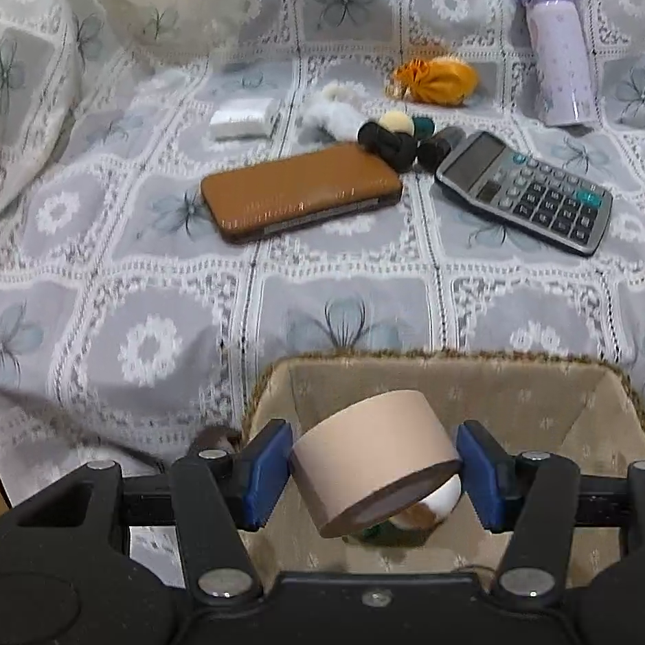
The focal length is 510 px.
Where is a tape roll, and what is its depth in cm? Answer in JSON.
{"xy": [377, 469], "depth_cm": 12.3}
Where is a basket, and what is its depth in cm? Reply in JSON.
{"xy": [613, 385], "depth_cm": 30.2}
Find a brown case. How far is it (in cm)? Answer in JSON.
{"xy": [301, 192], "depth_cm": 37.6}
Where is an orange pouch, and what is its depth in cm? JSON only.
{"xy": [438, 80], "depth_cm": 51.2}
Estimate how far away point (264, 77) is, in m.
0.564
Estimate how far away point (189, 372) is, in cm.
28.9
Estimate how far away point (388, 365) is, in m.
0.297
